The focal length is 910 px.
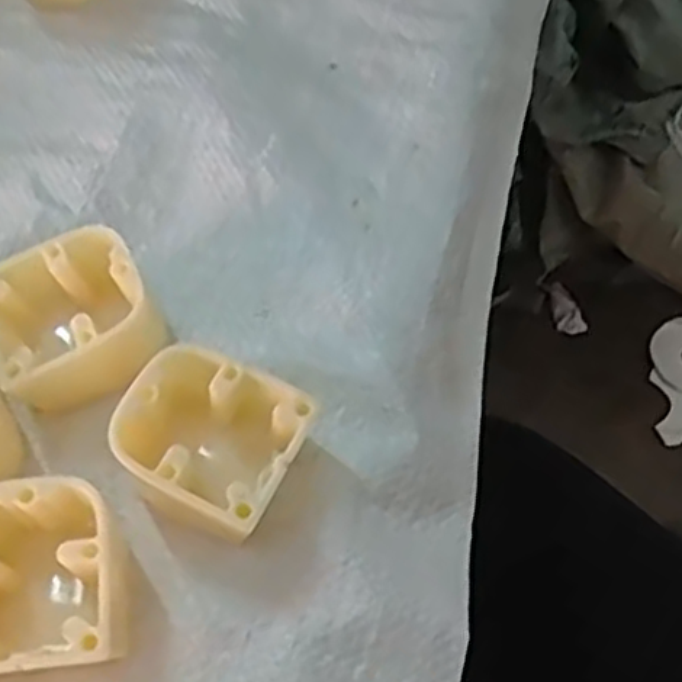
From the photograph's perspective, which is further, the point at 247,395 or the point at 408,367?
the point at 408,367

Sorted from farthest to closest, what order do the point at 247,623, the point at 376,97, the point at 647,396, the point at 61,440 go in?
1. the point at 647,396
2. the point at 376,97
3. the point at 61,440
4. the point at 247,623

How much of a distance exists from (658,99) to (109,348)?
0.821 meters

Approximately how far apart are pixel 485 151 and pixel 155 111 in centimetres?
14.5

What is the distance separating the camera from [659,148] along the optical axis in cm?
98.2

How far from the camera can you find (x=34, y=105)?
399 mm

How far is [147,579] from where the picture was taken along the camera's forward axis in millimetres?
293

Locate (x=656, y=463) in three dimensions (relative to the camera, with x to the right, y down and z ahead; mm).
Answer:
(384, 150, 1091)

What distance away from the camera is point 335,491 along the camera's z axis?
0.303 metres

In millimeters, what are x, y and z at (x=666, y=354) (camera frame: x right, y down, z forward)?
(419, 19, 1160)

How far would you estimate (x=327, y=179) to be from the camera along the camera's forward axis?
37.3 cm

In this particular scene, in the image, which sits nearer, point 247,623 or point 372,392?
point 247,623

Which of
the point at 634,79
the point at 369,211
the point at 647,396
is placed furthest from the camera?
the point at 647,396

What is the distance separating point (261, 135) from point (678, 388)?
0.897 m

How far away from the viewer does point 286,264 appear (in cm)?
35.4

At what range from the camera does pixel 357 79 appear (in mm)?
411

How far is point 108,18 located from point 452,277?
20.8 centimetres

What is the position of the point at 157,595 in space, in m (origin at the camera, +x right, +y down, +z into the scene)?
(-0.059, 0.082, 0.290)

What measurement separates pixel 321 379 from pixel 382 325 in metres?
0.030

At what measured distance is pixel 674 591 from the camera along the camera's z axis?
1.621 feet

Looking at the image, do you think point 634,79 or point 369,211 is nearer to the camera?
point 369,211

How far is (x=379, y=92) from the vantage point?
1.334 ft

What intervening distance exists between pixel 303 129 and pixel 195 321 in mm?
98
